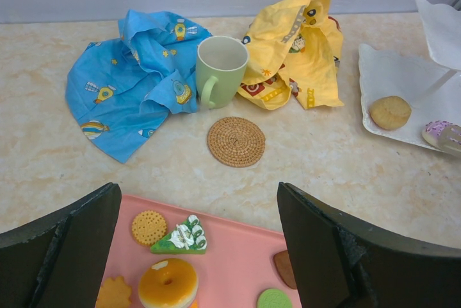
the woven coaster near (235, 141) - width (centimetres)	10.0
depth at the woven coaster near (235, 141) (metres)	0.466
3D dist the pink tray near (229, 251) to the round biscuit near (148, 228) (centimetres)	11.4
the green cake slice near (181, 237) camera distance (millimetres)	344
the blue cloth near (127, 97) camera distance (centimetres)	47.9
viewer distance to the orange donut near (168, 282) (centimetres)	31.7
